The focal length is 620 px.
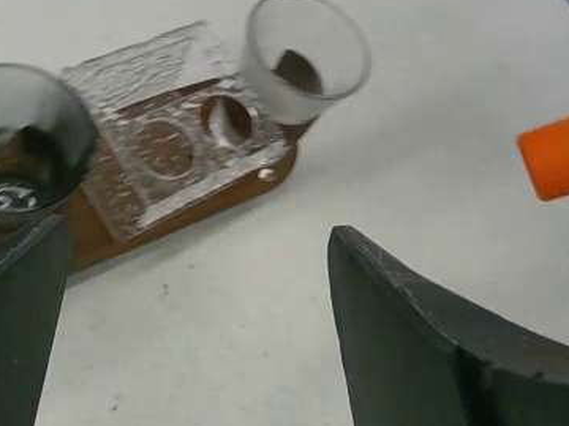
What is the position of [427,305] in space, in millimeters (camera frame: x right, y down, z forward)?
(21, 14, 97)

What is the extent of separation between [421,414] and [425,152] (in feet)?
1.68

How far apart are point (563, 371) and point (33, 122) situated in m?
0.31

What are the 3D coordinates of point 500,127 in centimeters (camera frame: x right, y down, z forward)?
(21.0, -8.6, 63.1)

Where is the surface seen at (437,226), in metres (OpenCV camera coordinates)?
(0.128, 0.010, 0.546)

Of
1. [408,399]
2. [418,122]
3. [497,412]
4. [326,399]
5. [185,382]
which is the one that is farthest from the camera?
[418,122]

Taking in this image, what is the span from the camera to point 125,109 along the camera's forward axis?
34.5 cm

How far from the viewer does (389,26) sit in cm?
63.0

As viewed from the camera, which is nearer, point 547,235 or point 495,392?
point 495,392

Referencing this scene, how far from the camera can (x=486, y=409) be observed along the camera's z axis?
65 mm

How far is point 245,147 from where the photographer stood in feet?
1.22

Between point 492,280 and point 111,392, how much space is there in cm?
32.7

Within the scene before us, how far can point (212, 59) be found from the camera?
1.264 feet

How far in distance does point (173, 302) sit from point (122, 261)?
44mm

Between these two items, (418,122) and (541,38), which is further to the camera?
(541,38)

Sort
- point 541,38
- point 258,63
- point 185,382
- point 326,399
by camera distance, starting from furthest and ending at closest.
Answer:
point 541,38 > point 326,399 > point 185,382 > point 258,63

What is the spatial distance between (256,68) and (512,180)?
33.6cm

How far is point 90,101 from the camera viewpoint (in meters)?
0.34

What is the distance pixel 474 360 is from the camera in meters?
0.07

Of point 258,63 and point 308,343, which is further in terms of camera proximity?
point 308,343

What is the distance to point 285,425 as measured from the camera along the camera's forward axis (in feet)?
1.39

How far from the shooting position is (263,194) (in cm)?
48.8

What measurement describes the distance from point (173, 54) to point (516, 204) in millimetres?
365
